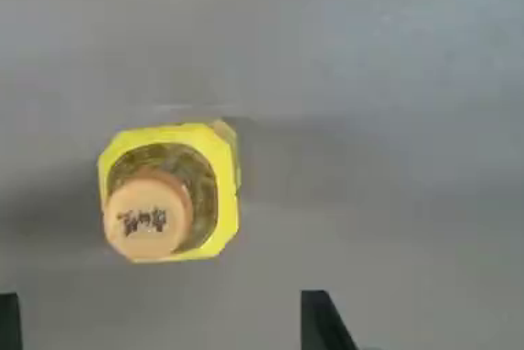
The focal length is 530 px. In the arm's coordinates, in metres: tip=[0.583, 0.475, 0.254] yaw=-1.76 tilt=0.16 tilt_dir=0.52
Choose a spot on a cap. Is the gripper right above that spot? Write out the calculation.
Cap: at (148, 216)
Spot straight below the gripper: (185, 256)
Gap right in the image ≈ -0.010 m
Gap up in the image ≈ 0.019 m
Image right, in the arm's axes = (cos(yaw), sin(yaw)) = (cos(-1.76), sin(-1.76)) = (-0.188, -0.982)
Image up, in the arm's axes = (-sin(yaw), cos(yaw)) = (0.982, -0.188)
Move = gap right × image right + gap up × image up = -0.010 × (-0.188, -0.982) + 0.019 × (0.982, -0.188) = (0.021, 0.006) m
New position = tip + move = (0.583, 0.475) + (0.021, 0.006) = (0.604, 0.481) m
Distance to move = √(0.021² + 0.006²) = 0.022 m
Lined up (within 0.02 m)? 0.022 ≥ 0.02, so no
